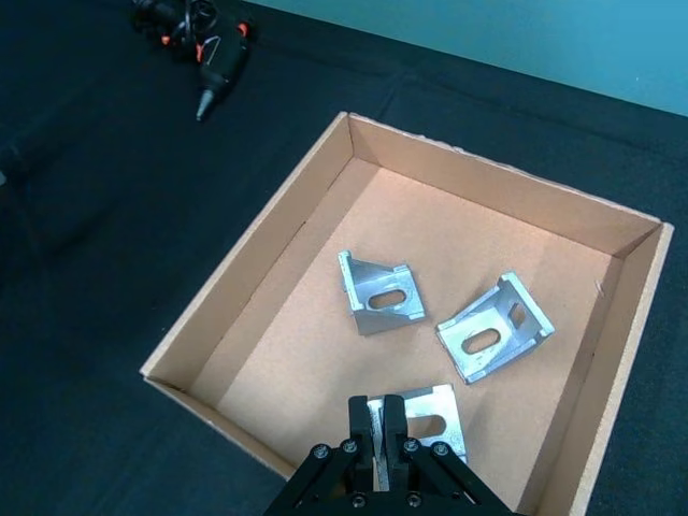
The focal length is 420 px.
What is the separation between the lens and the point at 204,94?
1.136 ft

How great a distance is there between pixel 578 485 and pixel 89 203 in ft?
1.16

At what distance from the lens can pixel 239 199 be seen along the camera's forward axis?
0.31m

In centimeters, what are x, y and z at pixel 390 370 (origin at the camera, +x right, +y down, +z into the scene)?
(2.6, 6.2, 23.5)

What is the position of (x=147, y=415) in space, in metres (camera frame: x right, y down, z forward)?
(-0.112, 0.090, 0.240)

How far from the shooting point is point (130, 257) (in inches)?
11.59

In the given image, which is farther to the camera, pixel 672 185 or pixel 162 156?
pixel 162 156

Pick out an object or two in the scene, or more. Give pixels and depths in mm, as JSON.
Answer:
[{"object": "box", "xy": [270, 242], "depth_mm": 262}]

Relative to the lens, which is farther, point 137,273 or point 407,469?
point 137,273

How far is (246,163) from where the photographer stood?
1.063 ft

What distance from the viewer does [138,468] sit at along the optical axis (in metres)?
0.23

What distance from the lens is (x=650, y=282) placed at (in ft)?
0.67

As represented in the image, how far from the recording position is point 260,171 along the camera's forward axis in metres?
0.32

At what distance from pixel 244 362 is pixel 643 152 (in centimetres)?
30.0

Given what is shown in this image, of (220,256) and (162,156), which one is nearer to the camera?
(220,256)

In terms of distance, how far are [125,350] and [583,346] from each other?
26.8 cm

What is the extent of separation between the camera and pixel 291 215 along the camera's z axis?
10.68 inches

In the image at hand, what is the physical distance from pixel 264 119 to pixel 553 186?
8.77 inches
